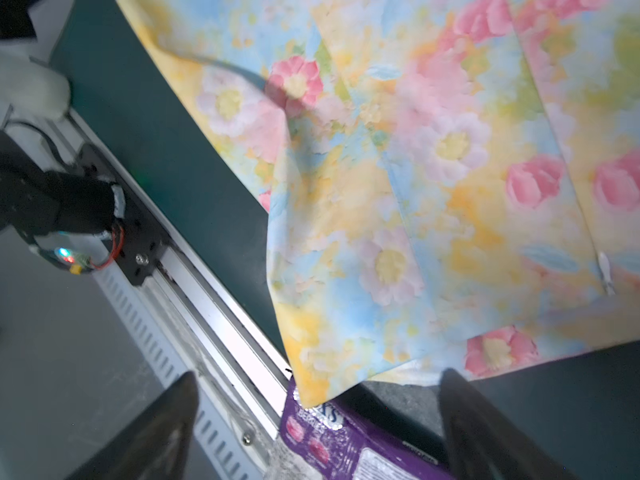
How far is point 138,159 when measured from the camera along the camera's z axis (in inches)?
12.83

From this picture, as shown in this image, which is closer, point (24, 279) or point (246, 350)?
point (246, 350)

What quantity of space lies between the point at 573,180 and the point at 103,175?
1.502 ft

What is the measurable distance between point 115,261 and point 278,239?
255mm

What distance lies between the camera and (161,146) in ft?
1.02

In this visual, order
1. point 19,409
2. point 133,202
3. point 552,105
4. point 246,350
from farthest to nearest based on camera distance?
point 19,409
point 133,202
point 246,350
point 552,105

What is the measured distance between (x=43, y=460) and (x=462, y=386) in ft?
1.85

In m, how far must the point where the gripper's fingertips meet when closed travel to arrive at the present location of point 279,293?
0.12

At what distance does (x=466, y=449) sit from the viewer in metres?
0.08

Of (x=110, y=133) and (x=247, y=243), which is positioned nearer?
(x=247, y=243)

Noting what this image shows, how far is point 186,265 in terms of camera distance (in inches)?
11.57

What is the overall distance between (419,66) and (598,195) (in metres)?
0.13

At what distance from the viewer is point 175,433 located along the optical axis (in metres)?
0.08

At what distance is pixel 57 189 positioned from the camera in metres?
0.25

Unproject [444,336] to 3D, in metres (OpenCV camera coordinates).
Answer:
(0.084, 0.062, 0.187)

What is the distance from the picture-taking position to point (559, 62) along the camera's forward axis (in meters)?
0.16

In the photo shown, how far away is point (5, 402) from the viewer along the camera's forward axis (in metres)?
0.41

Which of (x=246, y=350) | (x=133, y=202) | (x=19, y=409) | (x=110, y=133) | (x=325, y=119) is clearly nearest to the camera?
(x=325, y=119)

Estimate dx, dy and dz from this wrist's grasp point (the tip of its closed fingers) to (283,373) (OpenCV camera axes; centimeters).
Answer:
(-3.1, 6.3, 14.7)

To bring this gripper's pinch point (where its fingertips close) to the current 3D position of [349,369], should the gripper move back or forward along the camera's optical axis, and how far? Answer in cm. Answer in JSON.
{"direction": "forward", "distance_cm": 10.3}

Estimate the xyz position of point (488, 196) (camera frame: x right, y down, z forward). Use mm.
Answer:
(109, -27, 175)

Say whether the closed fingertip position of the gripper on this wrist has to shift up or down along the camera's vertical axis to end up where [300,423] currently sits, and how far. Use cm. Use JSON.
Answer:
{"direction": "down", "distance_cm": 8.4}

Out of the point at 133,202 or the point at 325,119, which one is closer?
the point at 325,119

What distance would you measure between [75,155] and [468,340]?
511 millimetres

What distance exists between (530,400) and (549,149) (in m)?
0.15

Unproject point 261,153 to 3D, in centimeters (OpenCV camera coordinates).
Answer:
(-4.6, -6.4, 20.9)

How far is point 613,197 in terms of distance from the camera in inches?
6.02
